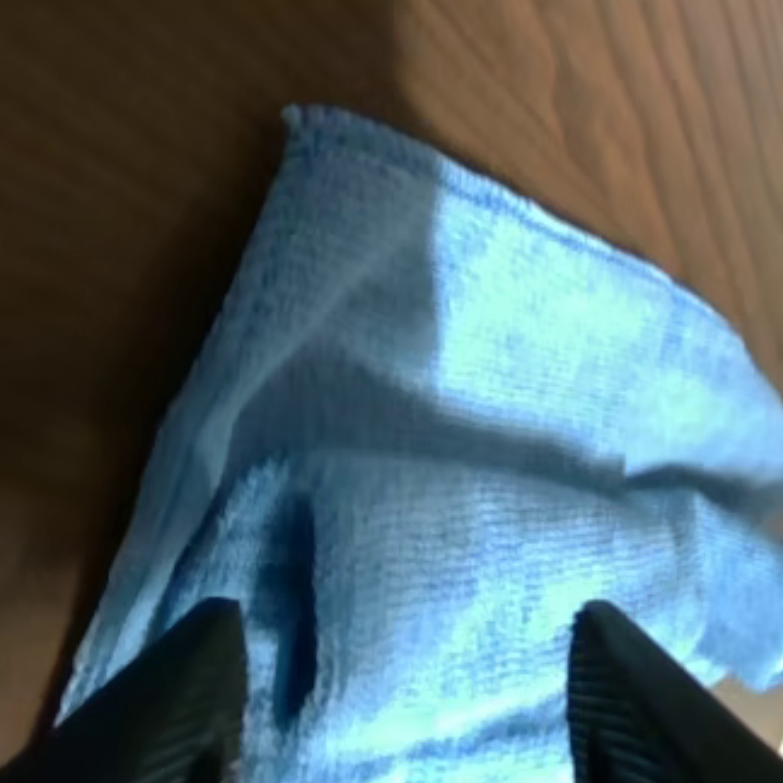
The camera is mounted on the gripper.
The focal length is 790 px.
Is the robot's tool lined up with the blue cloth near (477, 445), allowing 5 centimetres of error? yes
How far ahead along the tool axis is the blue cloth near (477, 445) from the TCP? 2.5 inches ahead.
